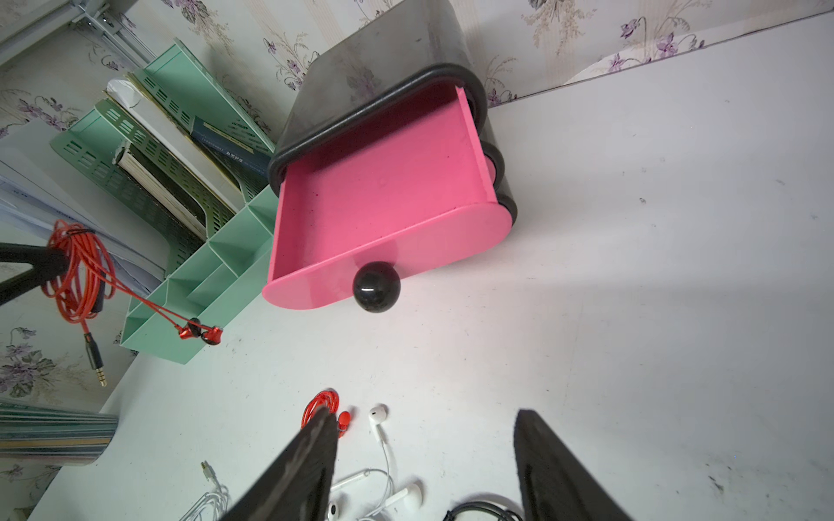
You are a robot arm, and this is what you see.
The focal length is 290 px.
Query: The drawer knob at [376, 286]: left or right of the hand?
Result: left
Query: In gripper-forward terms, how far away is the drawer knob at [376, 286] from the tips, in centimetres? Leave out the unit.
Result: 9.2
